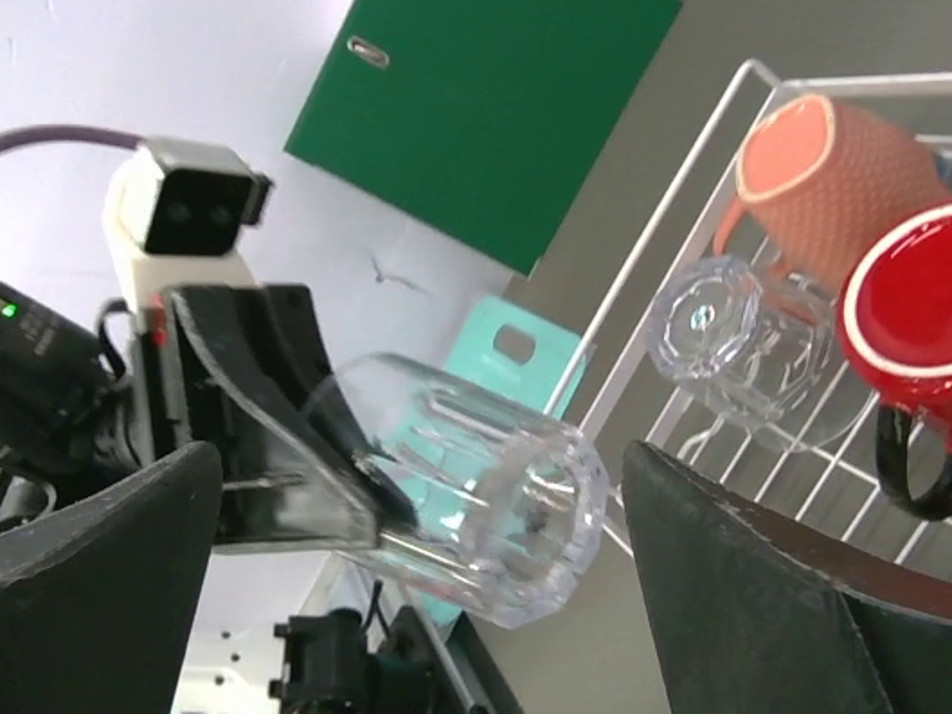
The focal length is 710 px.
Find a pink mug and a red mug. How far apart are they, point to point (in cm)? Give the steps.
Pink mug: at (828, 175), depth ≈ 29.8 cm
Red mug: at (925, 322), depth ≈ 25.5 cm
Difference across the image ≈ 6.6 cm
Depth difference = 29.8 − 25.5 = 4.3 cm
Total distance = √(difference across the image² + depth difference²) = √(6.6² + 4.3²) = 7.9 cm
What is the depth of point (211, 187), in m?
0.280
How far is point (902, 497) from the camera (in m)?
0.280
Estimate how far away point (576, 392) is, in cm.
61.9
